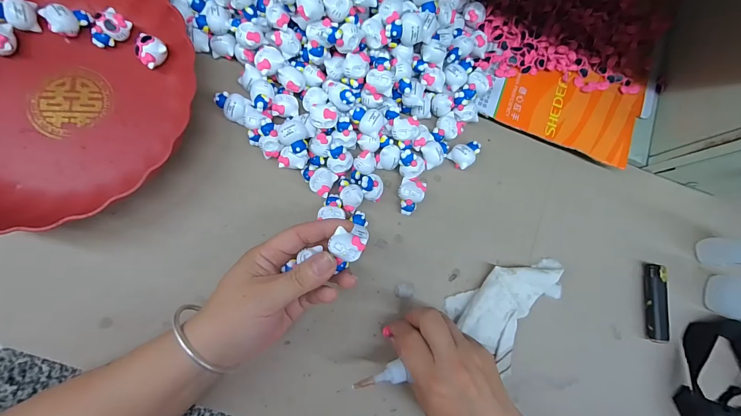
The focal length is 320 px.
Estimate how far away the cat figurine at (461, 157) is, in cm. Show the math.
Endpoints: (455, 167), (479, 143)
Actual size ≈ 3.5 cm
Apparent size = √((479 − 455)² + (167 − 143)²) = 34 px
Distance = focal length × actual size / apparent size = 320 × 3.5 / 34 = 32.9 cm
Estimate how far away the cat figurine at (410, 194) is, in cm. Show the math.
Endpoints: (409, 178), (409, 215)
Actual size ≈ 3.7 cm
Apparent size = 215 − 178 = 37 px
Distance = focal length × actual size / apparent size = 320 × 3.7 / 37 = 32.0 cm
